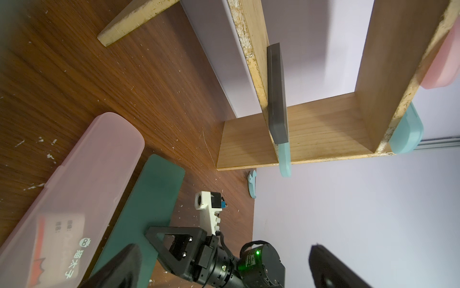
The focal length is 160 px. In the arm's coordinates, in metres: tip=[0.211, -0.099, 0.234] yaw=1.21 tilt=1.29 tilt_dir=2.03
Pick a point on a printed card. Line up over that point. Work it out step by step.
Printed card: pixel (59, 234)
Going straight down, the gripper lands at: (54, 233)
Error right in the picture ≈ 0.005 m
Error up in the picture ≈ -0.002 m
Picture right, in the arm's axes = (cos(yaw), sin(yaw)) = (cos(1.21), sin(1.21)) = (0.353, 0.936)
Picture up, in the arm's axes = (-sin(yaw), cos(yaw)) = (-0.936, 0.353)
Move = error right · picture right + error up · picture up = 0.005 · (0.353, 0.936) + (-0.002) · (-0.936, 0.353) = (0.004, 0.004) m
New position = tip + move = (0.211, -0.099) + (0.004, 0.004) = (0.215, -0.095) m
Distance to move = √(0.004² + 0.004²) = 0.006 m
Lined up before moving (within 0.02 m)? 0.006 < 0.02, so yes
